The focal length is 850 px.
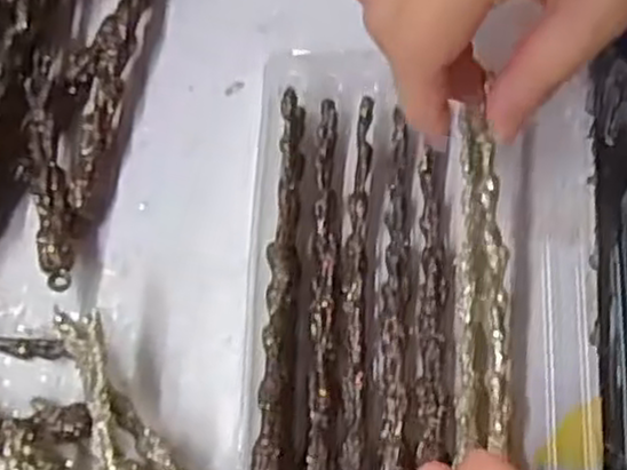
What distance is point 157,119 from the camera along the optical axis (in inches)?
13.91

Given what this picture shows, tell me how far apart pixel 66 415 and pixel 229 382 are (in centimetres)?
5.5

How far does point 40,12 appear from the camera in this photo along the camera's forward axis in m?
0.359

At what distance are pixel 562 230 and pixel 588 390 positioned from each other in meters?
0.063

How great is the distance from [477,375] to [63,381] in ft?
0.495

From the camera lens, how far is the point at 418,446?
0.939 feet

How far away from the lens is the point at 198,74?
360mm

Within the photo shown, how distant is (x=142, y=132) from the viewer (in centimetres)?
35.2

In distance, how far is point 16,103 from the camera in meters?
0.341

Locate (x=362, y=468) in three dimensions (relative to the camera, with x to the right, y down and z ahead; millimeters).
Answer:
(18, 81, 285)

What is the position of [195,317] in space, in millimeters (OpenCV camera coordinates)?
(-42, 32, 324)

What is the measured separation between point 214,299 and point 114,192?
57 millimetres

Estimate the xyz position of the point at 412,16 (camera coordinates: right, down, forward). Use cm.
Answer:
(3.2, -6.6, 26.5)

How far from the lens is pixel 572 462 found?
0.286 meters

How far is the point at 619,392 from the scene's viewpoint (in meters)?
0.295

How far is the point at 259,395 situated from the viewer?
287mm
